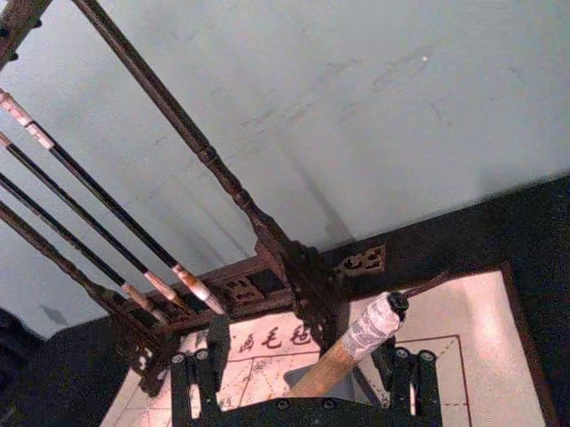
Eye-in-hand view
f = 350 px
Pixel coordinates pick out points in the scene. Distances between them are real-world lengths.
### Could you work out the distance between the spot at pixel (300, 304) and the spot at pixel (150, 56)? Reply in plain English.
It comes to 27.1 cm.

### Could you work out the distance between the spot at pixel (314, 181) and the spot at pixel (56, 66)? Reply in plain English.
It comes to 30.1 cm.

### Could you work out the distance between the spot at pixel (242, 400) and the spot at pixel (346, 60)? Reply in plain English.
It comes to 32.5 cm.

### Can you tell how far the spot at pixel (56, 66) is from the camera? Reply in plain English.
Maybe 36.8 cm.

### The spot at pixel (460, 399) vs the spot at pixel (346, 60), which is nearer the lens? Reply in plain English.
That's the spot at pixel (460, 399).

### Compute the depth of the spot at pixel (242, 400) in camera coordinates. Reply in plain English.
That's 33.2 cm.

### Find the distance between the spot at pixel (314, 181) and the camera. Reply in plain English.
Its depth is about 38.6 cm.

### What's the distance to the spot at pixel (150, 56) from the camera position? Reply in plain English.
Maybe 33.5 cm.

